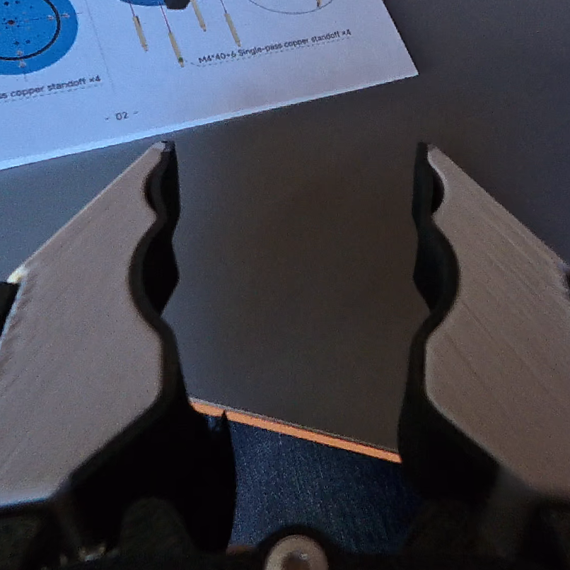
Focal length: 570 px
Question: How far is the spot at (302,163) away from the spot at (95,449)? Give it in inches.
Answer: 5.1 inches

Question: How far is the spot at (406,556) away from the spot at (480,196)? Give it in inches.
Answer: 2.8 inches

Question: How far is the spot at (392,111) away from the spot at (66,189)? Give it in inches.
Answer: 4.3 inches

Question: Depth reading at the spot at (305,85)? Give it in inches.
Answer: 7.4 inches

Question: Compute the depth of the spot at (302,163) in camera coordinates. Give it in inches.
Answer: 7.2 inches

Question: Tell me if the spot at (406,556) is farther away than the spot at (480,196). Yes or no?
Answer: no

